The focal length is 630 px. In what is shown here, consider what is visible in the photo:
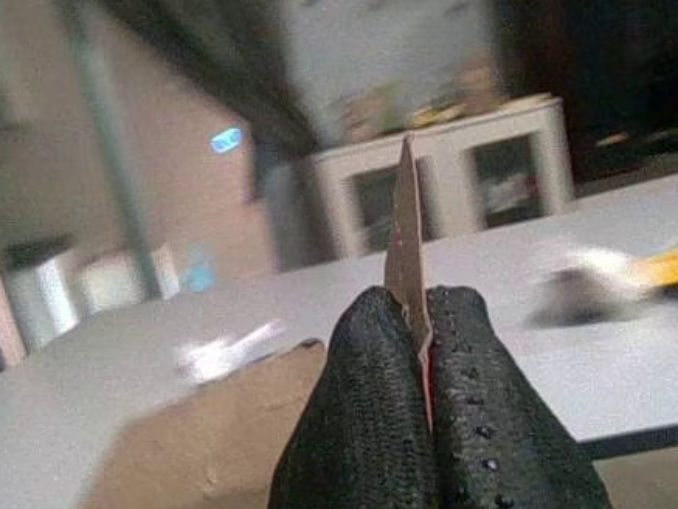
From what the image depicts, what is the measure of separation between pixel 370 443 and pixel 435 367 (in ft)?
0.048

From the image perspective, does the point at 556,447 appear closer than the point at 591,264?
Yes

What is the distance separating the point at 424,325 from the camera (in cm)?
7.9

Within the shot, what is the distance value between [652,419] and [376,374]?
0.334 meters

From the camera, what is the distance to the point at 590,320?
52.0 cm

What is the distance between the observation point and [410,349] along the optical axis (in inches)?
2.99

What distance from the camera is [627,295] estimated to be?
0.492 m

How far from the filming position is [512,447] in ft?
0.196

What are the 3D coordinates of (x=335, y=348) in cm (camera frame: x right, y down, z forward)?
(0.0, 1.2, 7.7)

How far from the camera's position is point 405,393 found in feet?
0.217

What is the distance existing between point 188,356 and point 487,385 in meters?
0.672

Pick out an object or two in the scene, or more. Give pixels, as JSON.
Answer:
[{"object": "brown cardboard scrap", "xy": [190, 478]}]

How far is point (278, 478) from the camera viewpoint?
63mm

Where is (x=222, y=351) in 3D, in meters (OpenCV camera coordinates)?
(-0.124, 0.104, 0.670)

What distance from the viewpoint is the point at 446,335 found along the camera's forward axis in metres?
0.077
